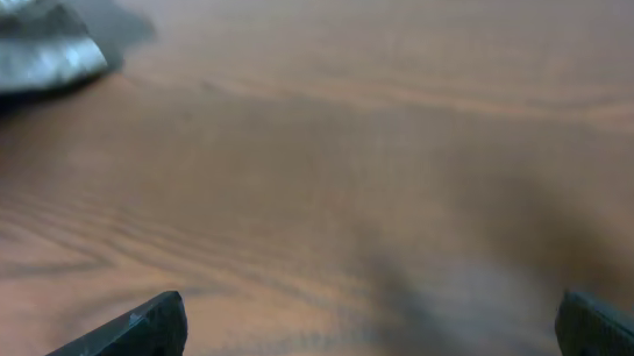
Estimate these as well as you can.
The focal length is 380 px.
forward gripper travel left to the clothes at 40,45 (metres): 0.300
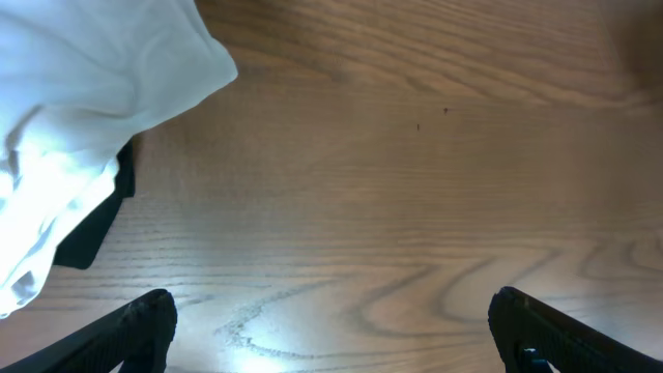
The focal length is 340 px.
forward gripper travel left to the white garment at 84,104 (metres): 0.051
